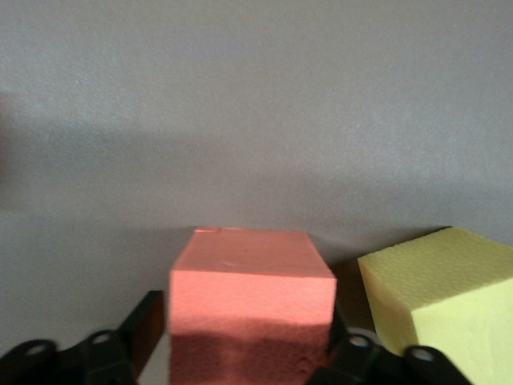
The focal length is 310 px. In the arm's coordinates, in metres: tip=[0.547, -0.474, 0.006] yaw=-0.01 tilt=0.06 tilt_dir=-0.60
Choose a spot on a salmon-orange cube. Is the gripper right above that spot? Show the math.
Salmon-orange cube: at (251, 309)
Spot straight below the gripper: (239, 313)
Gap right in the picture ≈ 0.005 m
Gap up in the picture ≈ 0.029 m
Picture right, in the arm's axes = (cos(yaw), sin(yaw)) = (cos(-0.01), sin(-0.01)) = (1.000, -0.010)
Picture up, in the arm's axes = (-sin(yaw), cos(yaw)) = (0.010, 1.000)
Move = gap right * picture right + gap up * picture up = 0.005 * (1.000, -0.010) + 0.029 * (0.010, 1.000) = (0.005, 0.029) m
New position = tip + move = (0.547, -0.474) + (0.005, 0.029) = (0.552, -0.445) m
Distance to move = sqrt(0.005^2 + 0.029^2) = 0.029 m
Lined up (within 0.02 m)? 0.029 >= 0.02, so no
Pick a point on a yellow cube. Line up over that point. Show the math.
Yellow cube: at (449, 300)
Spot straight below the gripper: (239, 313)
Gap right in the picture ≈ 0.081 m
Gap up in the picture ≈ 0.026 m
Picture right, in the arm's axes = (cos(yaw), sin(yaw)) = (cos(-0.01), sin(-0.01)) = (1.000, -0.010)
Picture up, in the arm's axes = (-sin(yaw), cos(yaw)) = (0.010, 1.000)
Move = gap right * picture right + gap up * picture up = 0.081 * (1.000, -0.010) + 0.026 * (0.010, 1.000) = (0.081, 0.025) m
New position = tip + move = (0.547, -0.474) + (0.081, 0.025) = (0.628, -0.449) m
Distance to move = sqrt(0.081^2 + 0.025^2) = 0.085 m
Lined up before the move (within 0.02 m)? 0.085 >= 0.02, so no
